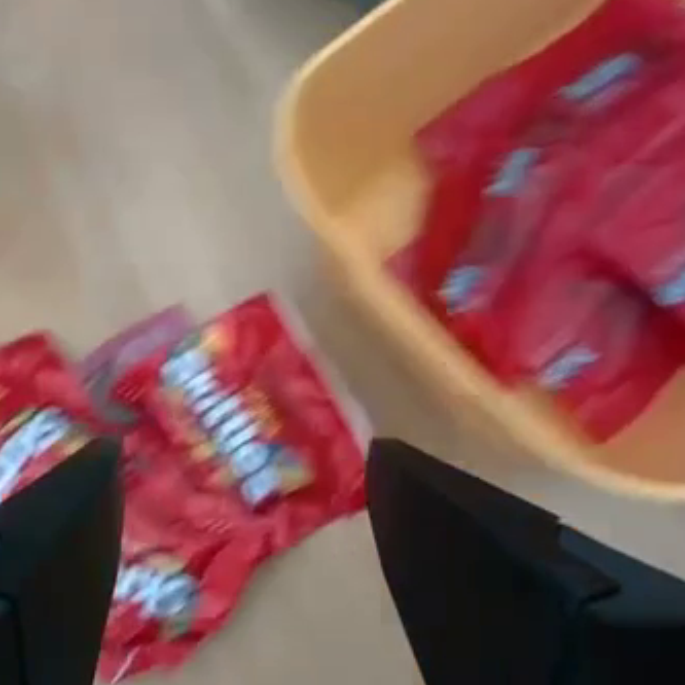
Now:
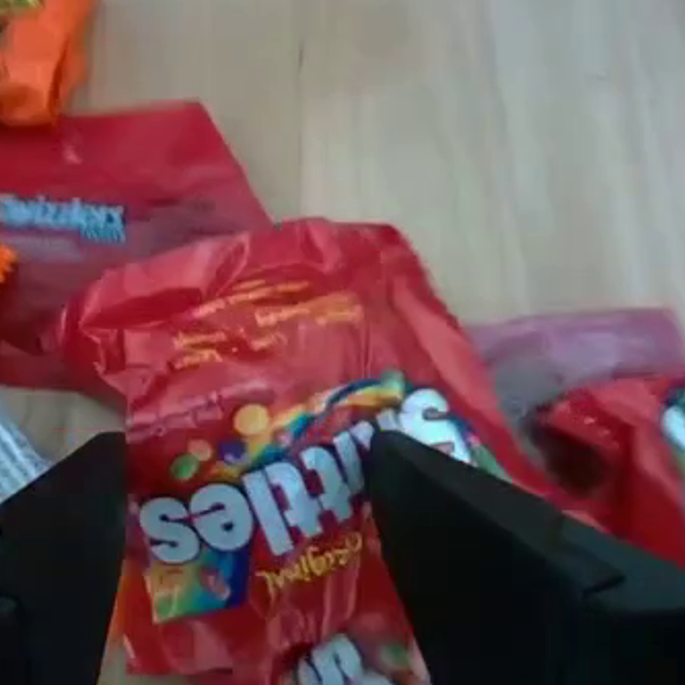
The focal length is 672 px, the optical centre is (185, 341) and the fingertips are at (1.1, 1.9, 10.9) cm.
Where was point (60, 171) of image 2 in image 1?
out of view
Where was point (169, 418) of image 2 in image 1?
out of view
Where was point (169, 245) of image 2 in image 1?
out of view
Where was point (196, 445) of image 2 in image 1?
out of view
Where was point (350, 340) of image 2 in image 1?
[4, 405]
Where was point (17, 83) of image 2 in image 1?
out of view
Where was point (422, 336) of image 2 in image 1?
[41, 386]
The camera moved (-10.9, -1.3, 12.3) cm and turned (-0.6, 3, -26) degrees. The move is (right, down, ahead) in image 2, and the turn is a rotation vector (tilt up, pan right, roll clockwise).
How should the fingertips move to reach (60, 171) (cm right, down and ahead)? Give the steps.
In image 1: out of view, so can't triangulate
Depth by eye ≈ 13.7 cm
Right of the camera = (x − centre x) × depth ÷ focal length = (60 − 185) × 13.7 ÷ 672 = -2.5 cm
Down from the camera = (y − centre y) × depth ÷ focal length = (171 − 341) × 13.7 ÷ 672 = -3.5 cm
Offset = (right, down, depth) − fingertips = (-2.5, -3.5, 13.7) − (1.1, 1.9, 10.9) = (-3.6, -5.4, 2.8) cm
If I closed now, would that point be between the fingertips? no
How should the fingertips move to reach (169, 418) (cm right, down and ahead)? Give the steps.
In image 1: out of view, so can't triangulate
Depth by eye ≈ 11.1 cm
Right of the camera = (x − centre x) × depth ÷ focal length = (169 − 185) × 11.1 ÷ 672 = -0.3 cm
Down from the camera = (y − centre y) × depth ÷ focal length = (418 − 341) × 11.1 ÷ 672 = 1.3 cm
Offset = (right, down, depth) − fingertips = (-0.3, 1.3, 11.1) − (1.1, 1.9, 10.9) = (-1.4, -0.6, 0.2) cm
If I closed now, would that point be between the fingertips? yes
